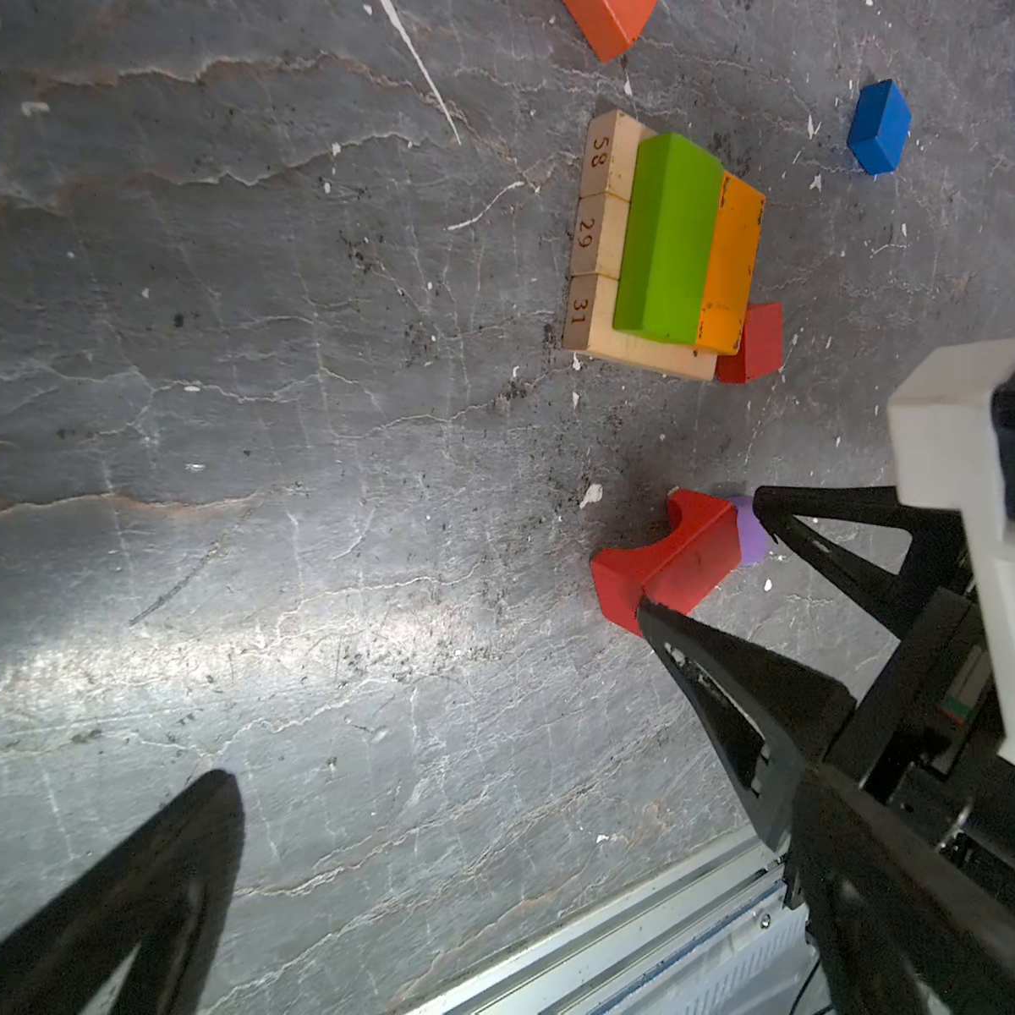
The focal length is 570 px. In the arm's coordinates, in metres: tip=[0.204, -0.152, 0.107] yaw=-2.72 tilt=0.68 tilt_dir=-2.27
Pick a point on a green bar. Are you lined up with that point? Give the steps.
Green bar: at (665, 248)
Where the gripper would land, going straight down: (320, 607)
Gap right in the image ≈ 0.111 m
Gap up in the image ≈ 0.104 m
Image right, in the arm's axes = (cos(yaw), sin(yaw)) = (cos(-2.72), sin(-2.72)) = (-0.912, -0.409)
Image up, in the arm's axes = (-sin(yaw), cos(yaw)) = (0.409, -0.912)
Move = gap right * image right + gap up * image up = 0.111 * (-0.912, -0.409) + 0.104 * (0.409, -0.912) = (-0.059, -0.140) m
New position = tip + move = (0.204, -0.152) + (-0.059, -0.140) = (0.145, -0.292) m
Distance to move = sqrt((-0.059)^2 + (-0.140)^2) = 0.152 m
Lined up (within 0.02 m)? 0.152 >= 0.02, so no
